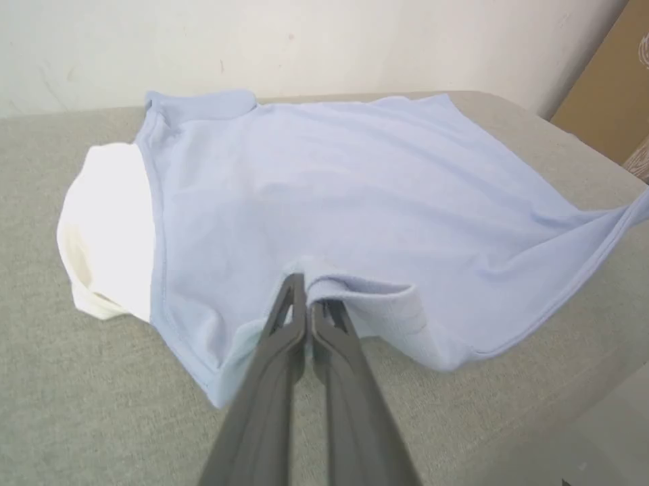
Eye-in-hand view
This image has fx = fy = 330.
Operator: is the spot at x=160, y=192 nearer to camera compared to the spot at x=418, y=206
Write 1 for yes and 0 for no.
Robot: 1
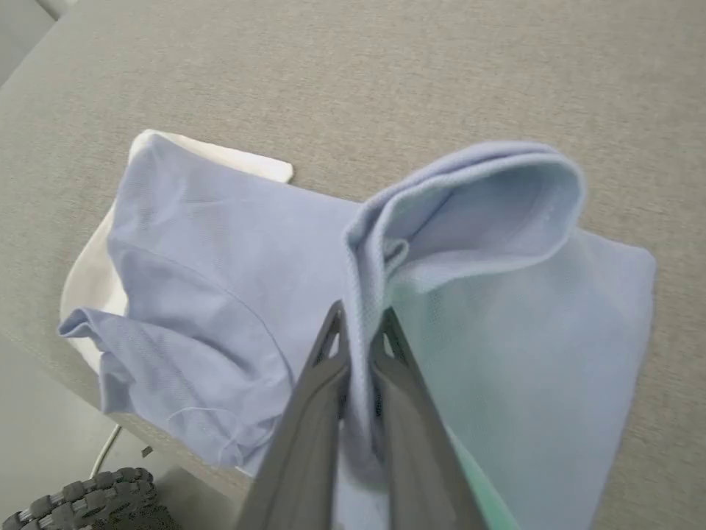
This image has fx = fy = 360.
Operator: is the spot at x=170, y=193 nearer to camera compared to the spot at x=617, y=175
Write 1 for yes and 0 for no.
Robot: 0
